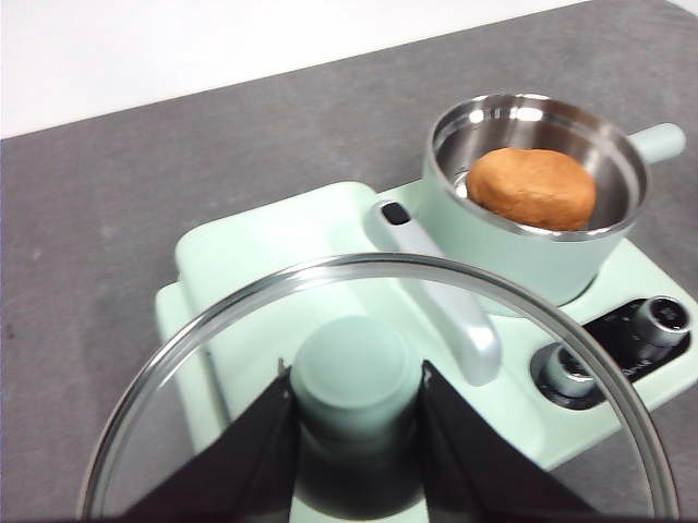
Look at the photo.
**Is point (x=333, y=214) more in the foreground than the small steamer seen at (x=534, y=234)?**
no

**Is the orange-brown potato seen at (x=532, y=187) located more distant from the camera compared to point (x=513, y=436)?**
yes

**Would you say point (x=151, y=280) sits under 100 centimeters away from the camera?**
yes

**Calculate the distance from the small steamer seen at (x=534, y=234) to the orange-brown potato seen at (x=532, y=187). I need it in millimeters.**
48 millimeters

